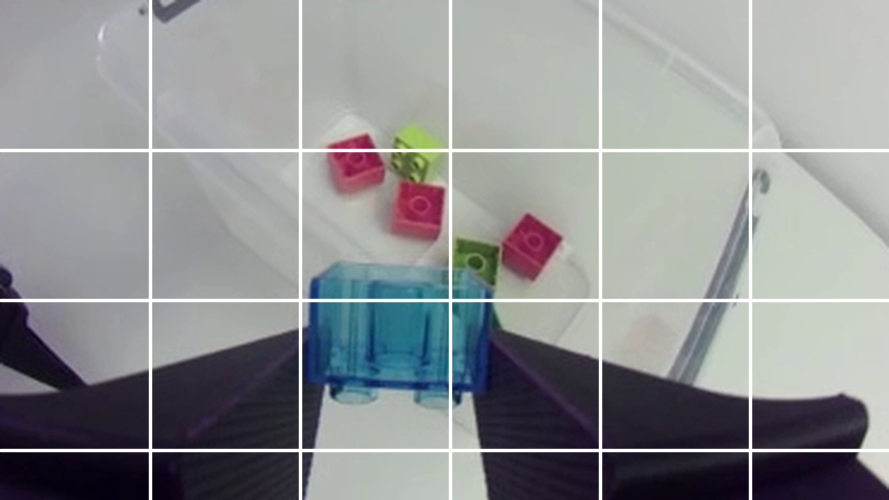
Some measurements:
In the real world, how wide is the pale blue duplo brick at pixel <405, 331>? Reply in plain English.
The width across the pale blue duplo brick at pixel <405, 331> works out to 2.2 centimetres.
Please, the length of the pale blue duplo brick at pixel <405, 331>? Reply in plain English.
At its longest, the pale blue duplo brick at pixel <405, 331> measures roughly 3.2 centimetres.
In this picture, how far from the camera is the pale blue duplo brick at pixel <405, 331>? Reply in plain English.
The z-distance from the camera to the pale blue duplo brick at pixel <405, 331> is 9.4 centimetres.
